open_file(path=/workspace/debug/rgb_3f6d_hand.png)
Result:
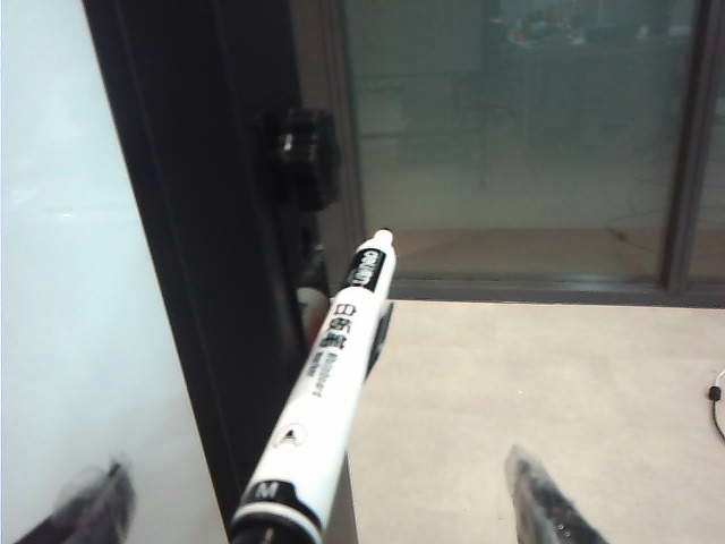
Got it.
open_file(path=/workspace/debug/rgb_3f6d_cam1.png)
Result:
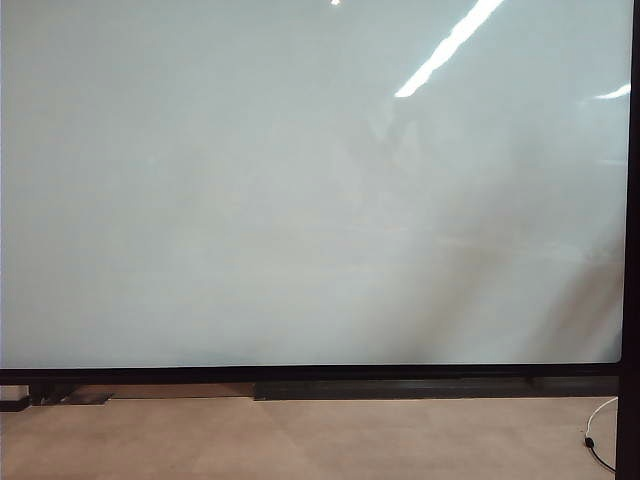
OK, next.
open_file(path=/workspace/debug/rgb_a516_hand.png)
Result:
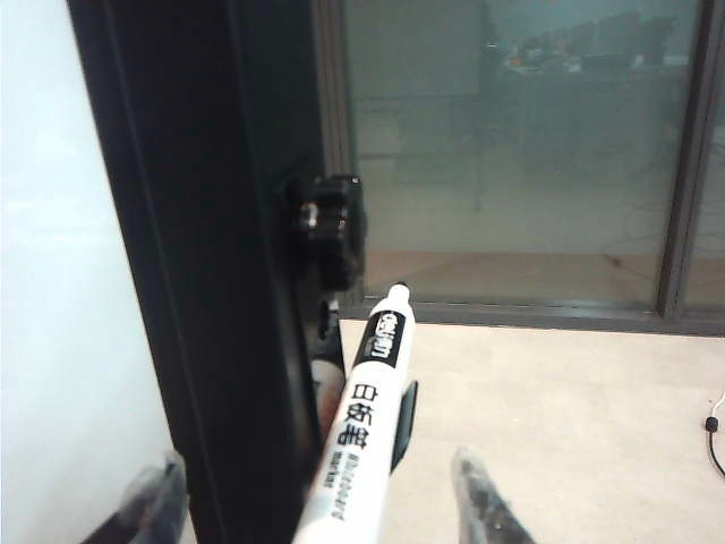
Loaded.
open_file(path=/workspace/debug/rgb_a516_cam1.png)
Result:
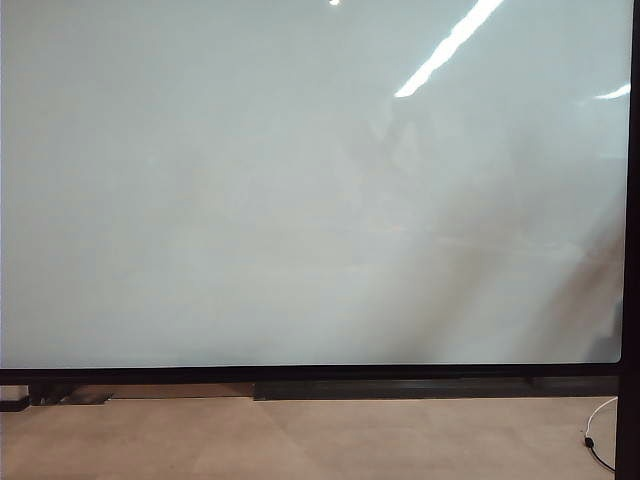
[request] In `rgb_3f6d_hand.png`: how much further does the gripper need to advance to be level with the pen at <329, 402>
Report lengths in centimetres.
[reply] 2.0 cm.
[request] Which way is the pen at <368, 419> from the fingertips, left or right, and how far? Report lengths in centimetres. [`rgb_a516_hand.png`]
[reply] 0.8 cm right.
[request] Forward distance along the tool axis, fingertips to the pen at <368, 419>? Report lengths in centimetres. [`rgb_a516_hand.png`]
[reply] 2.2 cm.
